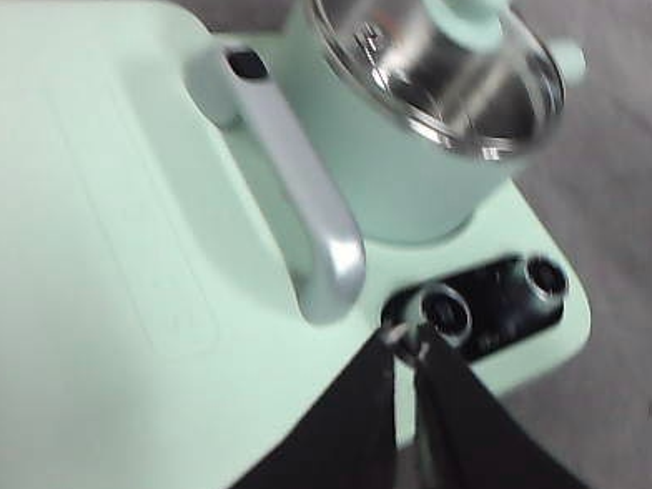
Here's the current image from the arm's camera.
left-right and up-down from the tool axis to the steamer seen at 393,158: left by 0.3 in and down by 2.0 in
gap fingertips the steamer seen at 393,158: 9.5 in
